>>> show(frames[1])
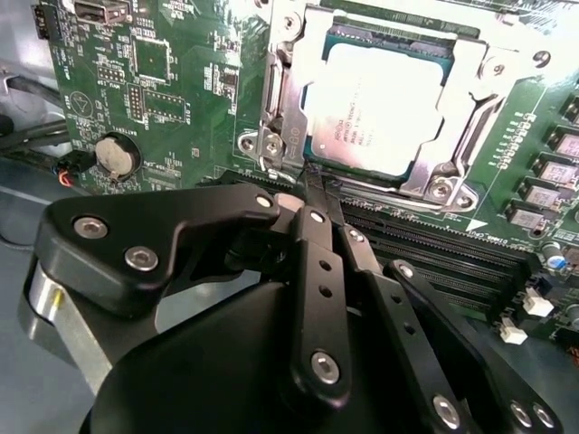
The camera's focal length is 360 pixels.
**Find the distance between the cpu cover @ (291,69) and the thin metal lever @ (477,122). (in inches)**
2.7

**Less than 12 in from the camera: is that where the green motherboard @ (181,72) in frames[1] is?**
yep

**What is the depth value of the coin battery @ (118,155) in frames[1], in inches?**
6.8

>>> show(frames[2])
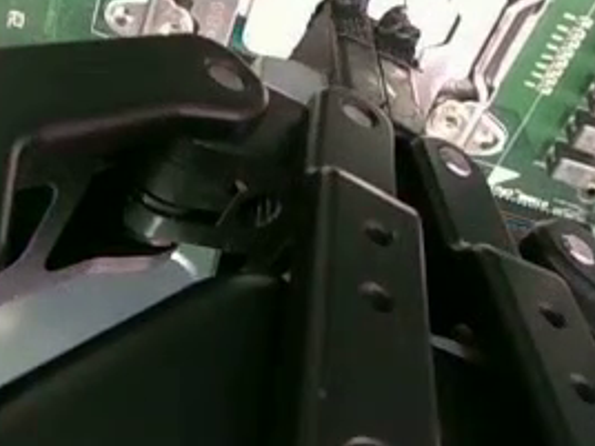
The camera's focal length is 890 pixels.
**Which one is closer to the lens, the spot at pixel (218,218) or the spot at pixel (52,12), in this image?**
spot at pixel (218,218)

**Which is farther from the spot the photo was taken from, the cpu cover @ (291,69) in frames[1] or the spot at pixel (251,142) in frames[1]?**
spot at pixel (251,142) in frames[1]

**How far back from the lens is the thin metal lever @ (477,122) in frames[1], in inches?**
4.9

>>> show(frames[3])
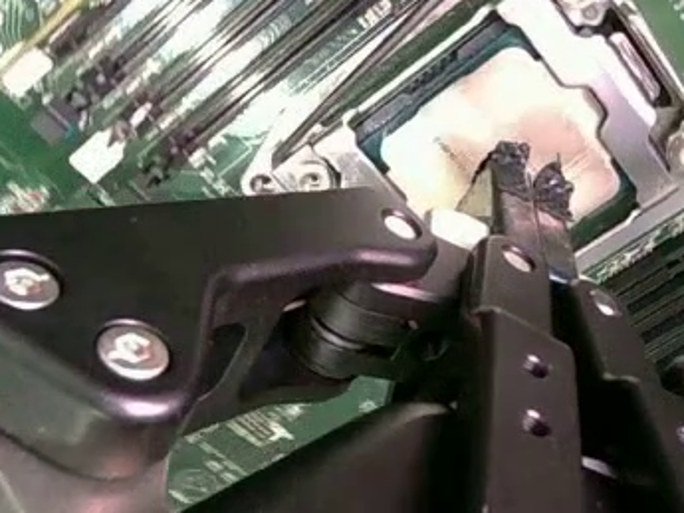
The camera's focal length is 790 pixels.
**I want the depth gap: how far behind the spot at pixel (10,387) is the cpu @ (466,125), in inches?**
3.7

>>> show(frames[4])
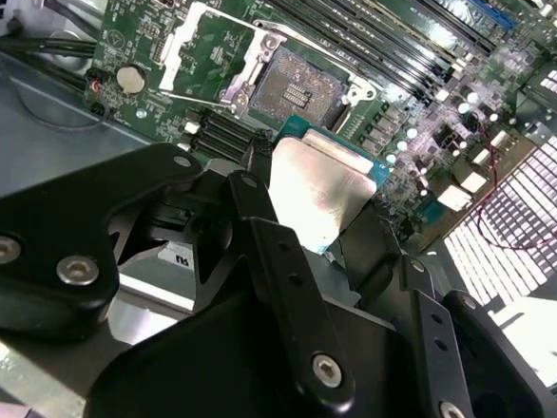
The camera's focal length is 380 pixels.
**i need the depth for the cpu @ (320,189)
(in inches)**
5.8

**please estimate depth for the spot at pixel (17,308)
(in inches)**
2.2

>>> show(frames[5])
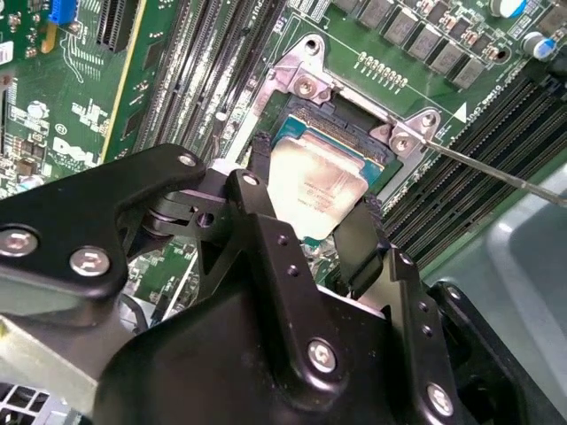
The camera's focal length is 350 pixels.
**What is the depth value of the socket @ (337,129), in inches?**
5.7

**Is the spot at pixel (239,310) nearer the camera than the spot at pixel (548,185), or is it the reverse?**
spot at pixel (239,310)

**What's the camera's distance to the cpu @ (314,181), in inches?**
5.7

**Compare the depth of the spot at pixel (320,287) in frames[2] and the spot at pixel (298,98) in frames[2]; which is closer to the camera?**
spot at pixel (320,287) in frames[2]

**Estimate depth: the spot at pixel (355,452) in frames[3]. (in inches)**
3.1

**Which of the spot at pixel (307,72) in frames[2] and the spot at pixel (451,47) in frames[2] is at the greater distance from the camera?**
spot at pixel (451,47) in frames[2]

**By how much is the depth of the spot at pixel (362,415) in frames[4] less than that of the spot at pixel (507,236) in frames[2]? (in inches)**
2.0

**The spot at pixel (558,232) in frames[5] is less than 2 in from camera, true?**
nope

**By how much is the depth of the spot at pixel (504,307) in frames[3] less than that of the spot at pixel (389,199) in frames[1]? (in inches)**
1.9

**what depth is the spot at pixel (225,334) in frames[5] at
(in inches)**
2.5

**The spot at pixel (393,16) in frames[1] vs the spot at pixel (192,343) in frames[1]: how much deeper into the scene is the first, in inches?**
2.0

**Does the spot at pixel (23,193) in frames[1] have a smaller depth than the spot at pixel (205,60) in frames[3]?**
nope

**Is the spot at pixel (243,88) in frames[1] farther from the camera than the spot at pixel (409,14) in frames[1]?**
yep

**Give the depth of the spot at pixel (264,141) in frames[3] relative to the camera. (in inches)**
7.1

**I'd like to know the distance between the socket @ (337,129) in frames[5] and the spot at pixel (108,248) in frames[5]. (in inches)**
4.2

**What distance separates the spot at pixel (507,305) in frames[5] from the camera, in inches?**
5.9

